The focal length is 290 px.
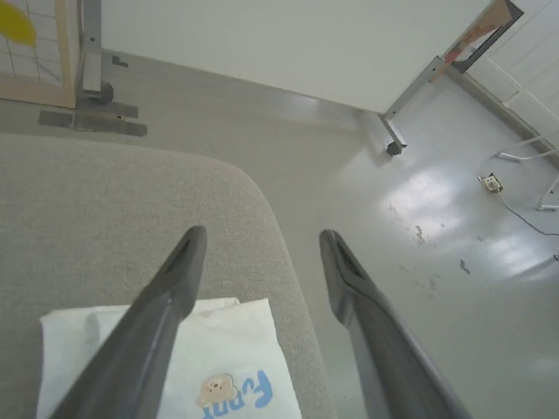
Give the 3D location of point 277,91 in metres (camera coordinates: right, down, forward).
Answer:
(-0.009, -0.492, 1.200)

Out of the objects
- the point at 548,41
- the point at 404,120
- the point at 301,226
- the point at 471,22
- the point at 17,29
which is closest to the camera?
the point at 17,29

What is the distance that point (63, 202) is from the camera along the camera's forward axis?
0.720 feet

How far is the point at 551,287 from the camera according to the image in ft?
4.40

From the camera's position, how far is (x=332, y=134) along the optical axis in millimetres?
1223

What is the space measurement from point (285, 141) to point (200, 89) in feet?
1.16

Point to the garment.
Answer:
[233,337]

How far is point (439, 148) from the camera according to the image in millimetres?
1602

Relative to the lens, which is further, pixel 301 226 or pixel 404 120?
pixel 404 120

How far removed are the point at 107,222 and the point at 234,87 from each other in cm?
98.7

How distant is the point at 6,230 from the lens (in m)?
0.19

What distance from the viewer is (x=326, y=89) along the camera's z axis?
109.0cm

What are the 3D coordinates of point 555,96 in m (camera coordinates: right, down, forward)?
(2.049, -0.843, 2.237)

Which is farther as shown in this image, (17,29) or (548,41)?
(548,41)

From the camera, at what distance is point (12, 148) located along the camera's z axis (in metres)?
0.23

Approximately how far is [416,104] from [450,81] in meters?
0.83

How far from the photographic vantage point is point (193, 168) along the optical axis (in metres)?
0.32

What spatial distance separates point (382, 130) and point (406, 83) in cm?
27.3
